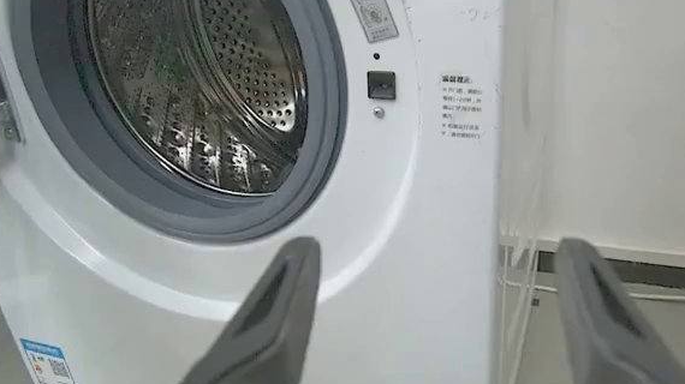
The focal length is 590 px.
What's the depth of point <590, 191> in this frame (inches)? 37.2 in.
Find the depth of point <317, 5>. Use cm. 45.5 cm.
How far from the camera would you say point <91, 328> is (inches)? 28.0 in.
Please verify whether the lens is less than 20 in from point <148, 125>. No.
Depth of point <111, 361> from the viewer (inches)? 28.6 in.
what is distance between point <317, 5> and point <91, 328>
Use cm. 47.6 cm.
